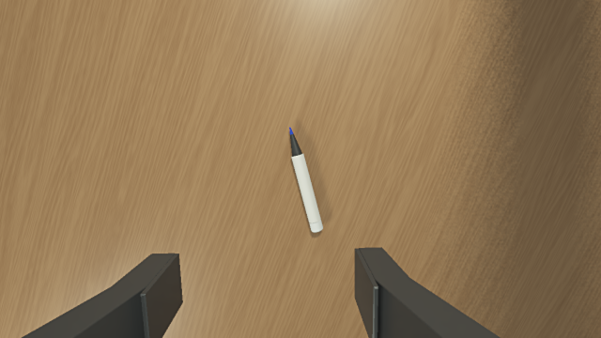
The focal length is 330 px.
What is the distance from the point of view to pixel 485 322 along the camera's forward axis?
32.7 cm

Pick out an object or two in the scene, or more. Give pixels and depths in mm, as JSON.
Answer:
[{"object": "marker", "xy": [305, 185], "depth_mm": 295}]

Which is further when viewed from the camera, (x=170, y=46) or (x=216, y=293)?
(x=216, y=293)

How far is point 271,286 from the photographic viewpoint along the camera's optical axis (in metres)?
0.323

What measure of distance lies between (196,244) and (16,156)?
18.2cm

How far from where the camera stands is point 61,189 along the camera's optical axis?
0.309 metres

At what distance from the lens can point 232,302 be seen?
0.326 metres

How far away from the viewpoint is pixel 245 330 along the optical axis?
0.330m

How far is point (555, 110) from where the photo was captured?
295 millimetres

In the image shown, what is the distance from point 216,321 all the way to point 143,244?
0.342 ft

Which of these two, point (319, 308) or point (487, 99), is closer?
point (487, 99)

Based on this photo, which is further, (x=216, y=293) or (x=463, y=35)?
(x=216, y=293)

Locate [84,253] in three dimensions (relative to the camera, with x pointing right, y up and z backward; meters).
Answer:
(-0.208, -0.082, -0.319)

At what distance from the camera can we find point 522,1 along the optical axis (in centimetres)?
28.1

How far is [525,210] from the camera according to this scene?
30.9 centimetres

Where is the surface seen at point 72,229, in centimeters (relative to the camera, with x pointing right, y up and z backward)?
(-21.6, -5.8, -31.5)

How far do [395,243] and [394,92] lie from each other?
0.140m

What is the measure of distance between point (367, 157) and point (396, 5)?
0.132 metres
